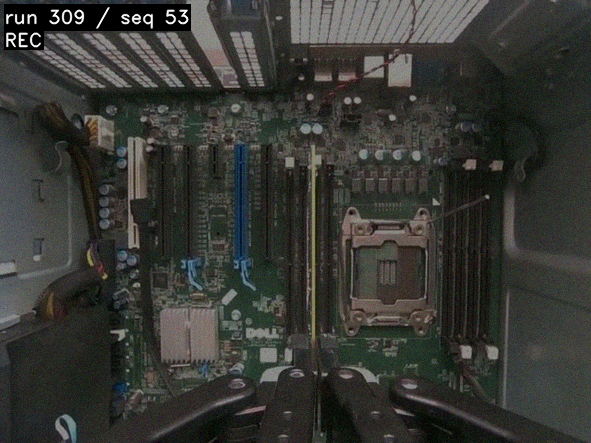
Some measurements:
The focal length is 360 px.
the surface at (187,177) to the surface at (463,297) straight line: 23.9 cm.
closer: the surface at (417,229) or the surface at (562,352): The surface at (562,352).
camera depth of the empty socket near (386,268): 28.9 cm.
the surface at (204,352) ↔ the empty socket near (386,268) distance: 15.9 cm.
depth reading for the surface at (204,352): 28.6 cm.
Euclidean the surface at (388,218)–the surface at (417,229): 2.4 cm.
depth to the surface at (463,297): 29.0 cm.
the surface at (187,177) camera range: 28.3 cm.
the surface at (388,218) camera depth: 29.0 cm.
